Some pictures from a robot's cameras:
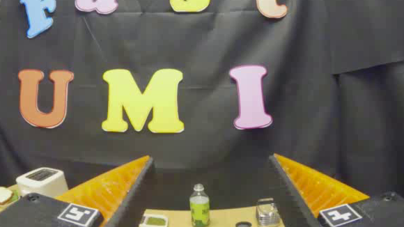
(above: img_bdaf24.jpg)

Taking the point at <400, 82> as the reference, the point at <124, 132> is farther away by 16.5 inches.
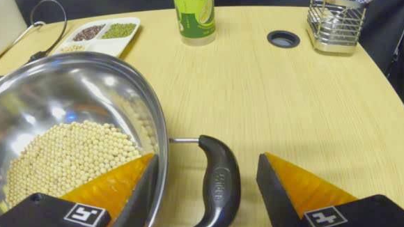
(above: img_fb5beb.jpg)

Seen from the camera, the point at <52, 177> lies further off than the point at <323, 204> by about 4.2 inches.
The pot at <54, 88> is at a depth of 9.2 inches.
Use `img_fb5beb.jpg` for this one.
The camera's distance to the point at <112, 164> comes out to 8.0 inches.
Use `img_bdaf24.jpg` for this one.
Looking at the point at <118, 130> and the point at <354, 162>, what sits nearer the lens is the point at <354, 162>.
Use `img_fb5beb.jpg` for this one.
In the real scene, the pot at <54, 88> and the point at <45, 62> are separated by 1.6 inches, point to point.
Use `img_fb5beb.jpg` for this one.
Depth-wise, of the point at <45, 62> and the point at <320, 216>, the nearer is the point at <320, 216>.
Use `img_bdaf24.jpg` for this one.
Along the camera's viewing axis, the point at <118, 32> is 36.7 inches out.
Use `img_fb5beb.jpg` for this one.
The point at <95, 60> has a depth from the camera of 8.6 inches.
